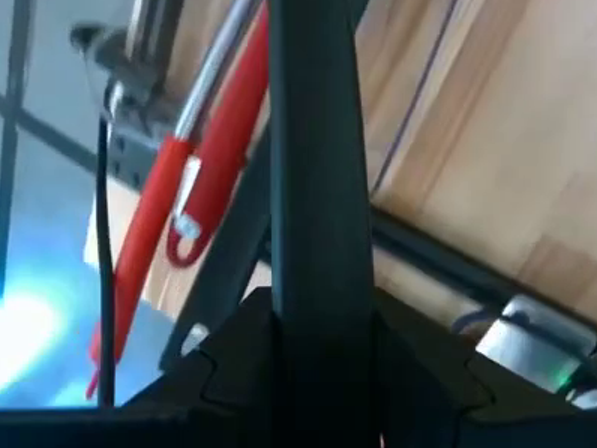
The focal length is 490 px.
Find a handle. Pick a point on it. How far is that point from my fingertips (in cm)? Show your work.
Where the fingertips would meet: at (320, 309), depth: about 11.0 cm
Handle: at (233, 120), depth: about 22.1 cm
Forward = object depth - fingertip depth = 22.1 - 11.0 = 11.1 cm
Right of the fingertips: about -2.9 cm
Down from the fingertips: about -6.6 cm
Distance = sqrt(forward^2 + right^2 + down^2) = sqrt(11.1^2 + (-2.9)^2 + (-6.6)^2) = 13.2 cm
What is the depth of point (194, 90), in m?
0.243
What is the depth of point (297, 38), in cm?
9.9
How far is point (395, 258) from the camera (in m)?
0.307
